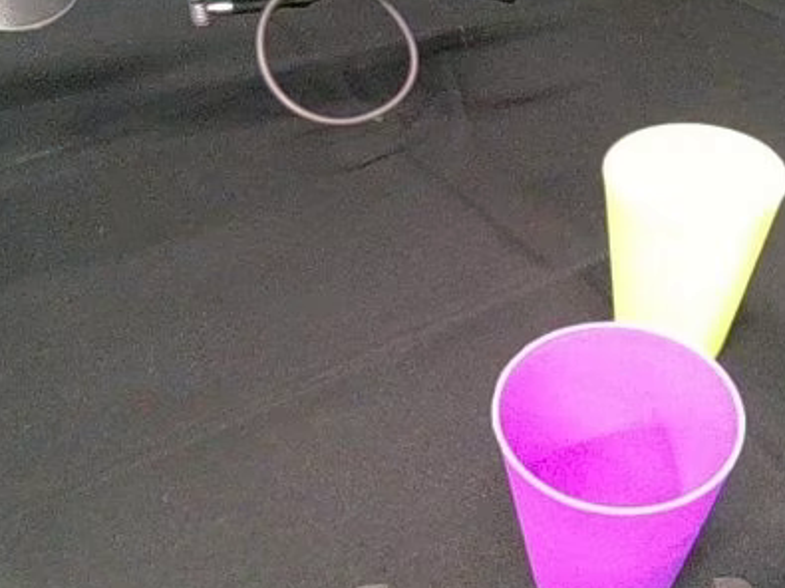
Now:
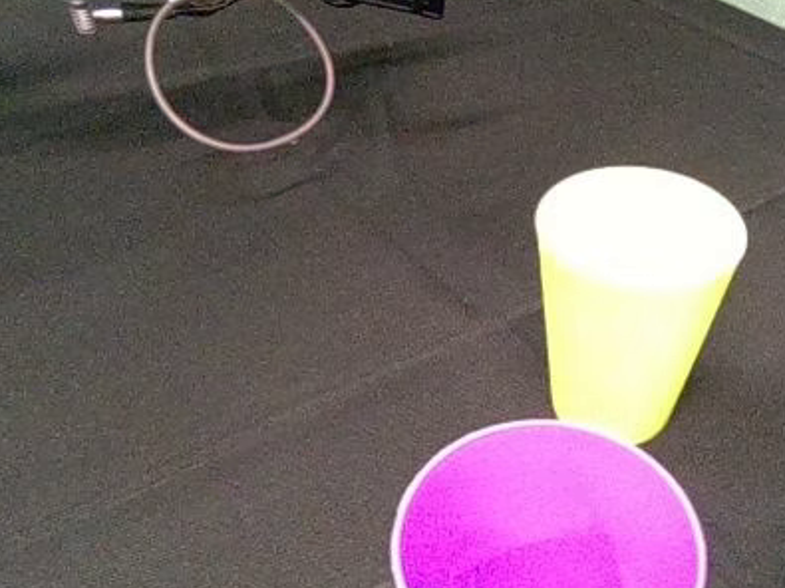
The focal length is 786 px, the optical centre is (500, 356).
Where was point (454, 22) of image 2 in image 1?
[524, 7]
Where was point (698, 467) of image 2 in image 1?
[746, 391]
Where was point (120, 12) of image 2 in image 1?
[231, 6]
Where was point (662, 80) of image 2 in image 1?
[717, 56]
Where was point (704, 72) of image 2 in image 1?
[757, 48]
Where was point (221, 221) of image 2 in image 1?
[319, 188]
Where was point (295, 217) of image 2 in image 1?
[383, 184]
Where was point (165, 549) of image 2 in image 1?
[290, 452]
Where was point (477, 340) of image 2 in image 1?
[549, 286]
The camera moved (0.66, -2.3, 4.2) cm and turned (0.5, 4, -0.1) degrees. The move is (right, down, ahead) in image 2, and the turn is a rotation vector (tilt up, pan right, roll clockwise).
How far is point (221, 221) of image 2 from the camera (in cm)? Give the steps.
Match in image 1: (319, 188)
Lens distortion: small
Corrected for the turn = (319, 188) rotated by (-0.5, -4, 0.1) degrees = (261, 192)
Shift in x = 261 - 221 = 40 px
Pixels from centre = 261 - 500 = -239 px
Depth = (focal length * move right - pixels from centre * move ahead) / shift = (786 * 0.66 - (-239) * 4.2) / 40 = (518.76 - (-1003.8)) / 40 = 1522.56 / 40 = 38.1 cm
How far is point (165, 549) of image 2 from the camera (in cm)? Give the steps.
Match in image 1: (290, 452)
Lens distortion: small
Corrected for the turn = (290, 452) rotated by (-0.5, -4, 0.1) degrees = (230, 461)
Shift in y = 461 - 549 = -88 px
Pixels from centre = 461 - 356 = 105 px
Depth = (focal length * move down - pixels from centre * move ahead) / shift = (786 * (-2.3) - 105 * 4.2) / (-88) = (-1807.8 - 441) / (-88) = -2248.8 / (-88) = 25.6 cm
